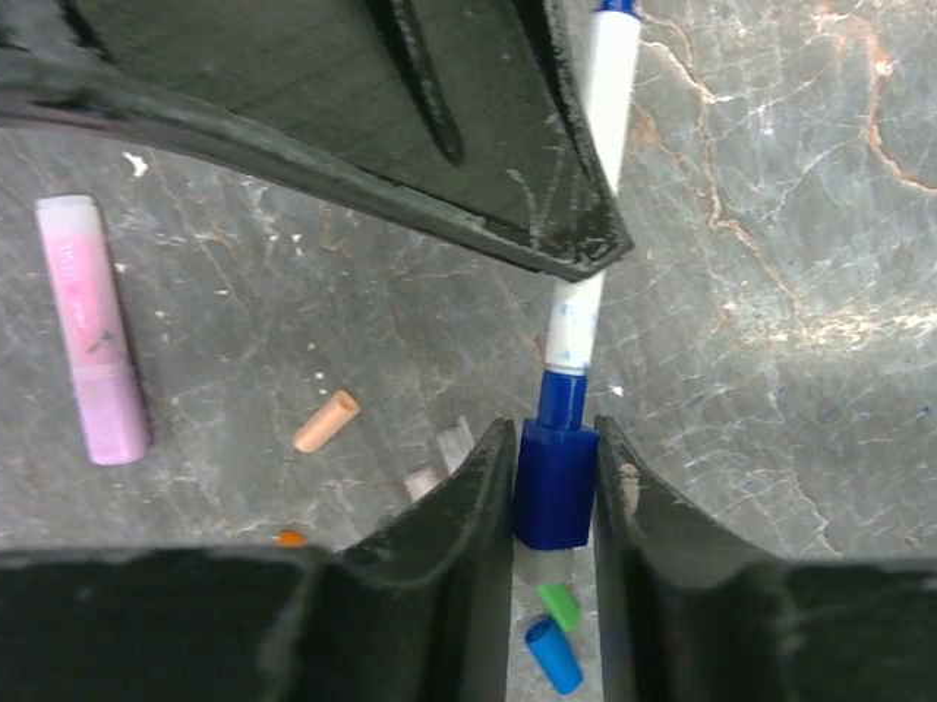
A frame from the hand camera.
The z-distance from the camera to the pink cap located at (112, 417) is 27cm.
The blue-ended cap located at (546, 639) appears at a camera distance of 28cm.
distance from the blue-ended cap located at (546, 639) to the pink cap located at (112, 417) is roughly 22cm
